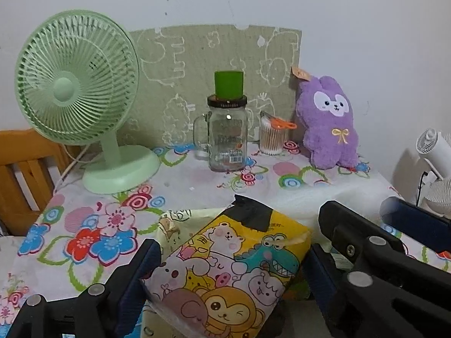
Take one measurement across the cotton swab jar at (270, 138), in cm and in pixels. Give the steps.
Actual size ≈ 8.8 cm
Endpoints: (265, 154), (279, 117)
Size in pixels = √((279 − 265)² + (154 − 117)²) = 40 px
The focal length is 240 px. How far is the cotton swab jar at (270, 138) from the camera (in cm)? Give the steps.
Depth = focal length × actual size ÷ size in pixels = 240 × 8.8 ÷ 40 = 52.8 cm
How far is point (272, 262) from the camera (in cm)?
9.7
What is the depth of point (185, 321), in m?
0.08
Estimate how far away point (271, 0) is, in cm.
39.9
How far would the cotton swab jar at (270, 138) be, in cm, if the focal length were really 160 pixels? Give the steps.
Depth = focal length × actual size ÷ size in pixels = 160 × 8.8 ÷ 40 = 35.2 cm
